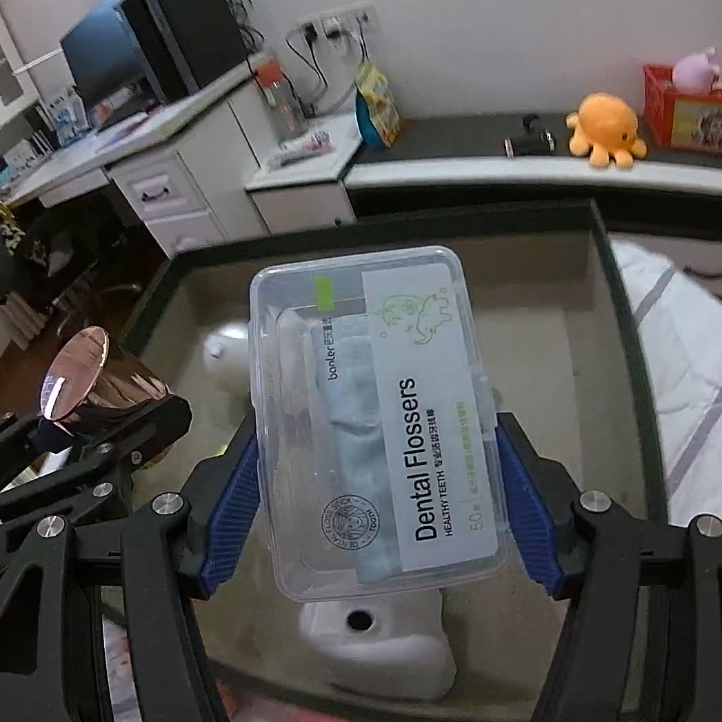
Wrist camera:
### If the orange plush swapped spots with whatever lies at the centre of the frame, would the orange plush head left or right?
left

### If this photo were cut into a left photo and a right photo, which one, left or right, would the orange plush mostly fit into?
right

